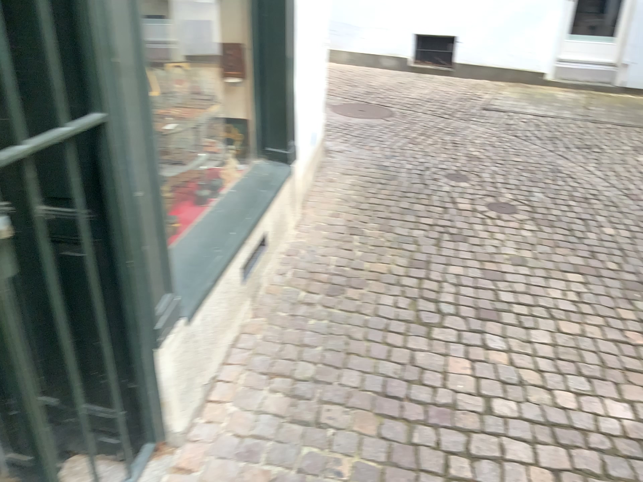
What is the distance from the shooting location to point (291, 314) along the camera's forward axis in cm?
245

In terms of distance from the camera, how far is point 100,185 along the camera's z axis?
1381 millimetres

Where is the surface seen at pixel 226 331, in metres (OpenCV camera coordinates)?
(-0.36, 0.36, 2.16)

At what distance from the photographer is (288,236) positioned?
10.3ft

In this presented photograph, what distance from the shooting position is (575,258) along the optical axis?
3.10 m

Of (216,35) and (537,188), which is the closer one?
(216,35)

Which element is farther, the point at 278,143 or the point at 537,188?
the point at 537,188

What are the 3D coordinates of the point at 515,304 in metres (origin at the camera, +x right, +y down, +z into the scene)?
(0.98, 0.31, 2.63)

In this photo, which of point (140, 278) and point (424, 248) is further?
point (424, 248)

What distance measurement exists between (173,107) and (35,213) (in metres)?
1.28

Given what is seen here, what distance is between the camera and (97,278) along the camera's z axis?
59.5 inches

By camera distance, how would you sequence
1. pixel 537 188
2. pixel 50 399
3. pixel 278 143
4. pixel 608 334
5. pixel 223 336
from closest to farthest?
pixel 50 399
pixel 223 336
pixel 608 334
pixel 278 143
pixel 537 188

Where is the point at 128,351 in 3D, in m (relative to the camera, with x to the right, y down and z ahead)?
(-0.55, 0.33, 1.58)

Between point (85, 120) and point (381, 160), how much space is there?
11.5 feet

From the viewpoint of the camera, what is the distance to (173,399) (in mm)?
1700

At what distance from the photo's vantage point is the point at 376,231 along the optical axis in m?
3.29

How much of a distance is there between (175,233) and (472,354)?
1344mm

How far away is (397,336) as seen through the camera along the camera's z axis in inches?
92.2

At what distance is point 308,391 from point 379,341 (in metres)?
0.44

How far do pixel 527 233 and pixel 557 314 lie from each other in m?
0.91

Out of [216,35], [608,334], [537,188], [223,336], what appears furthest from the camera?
[537,188]

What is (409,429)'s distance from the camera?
73.5 inches

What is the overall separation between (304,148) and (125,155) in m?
2.85
